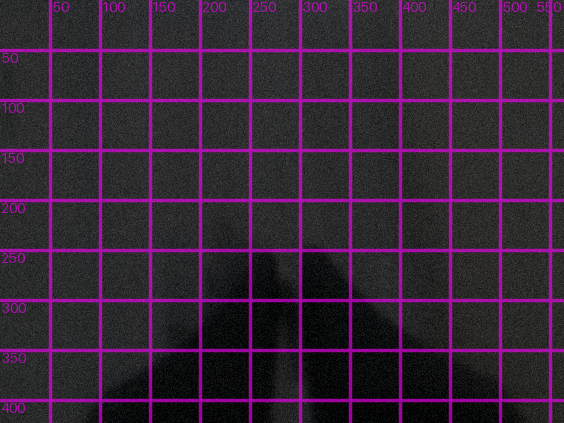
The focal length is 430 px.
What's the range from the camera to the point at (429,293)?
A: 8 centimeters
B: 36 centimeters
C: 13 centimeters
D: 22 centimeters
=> D
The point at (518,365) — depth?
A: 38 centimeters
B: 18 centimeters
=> B
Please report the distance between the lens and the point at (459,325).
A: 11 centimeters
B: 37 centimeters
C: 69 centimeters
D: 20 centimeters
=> D
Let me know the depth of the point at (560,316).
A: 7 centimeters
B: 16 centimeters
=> B
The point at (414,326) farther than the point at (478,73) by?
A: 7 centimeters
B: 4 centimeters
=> B
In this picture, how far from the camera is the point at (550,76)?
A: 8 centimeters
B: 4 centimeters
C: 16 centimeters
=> C
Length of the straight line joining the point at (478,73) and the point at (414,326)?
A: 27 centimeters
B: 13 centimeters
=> B
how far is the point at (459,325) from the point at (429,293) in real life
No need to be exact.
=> 2 centimeters
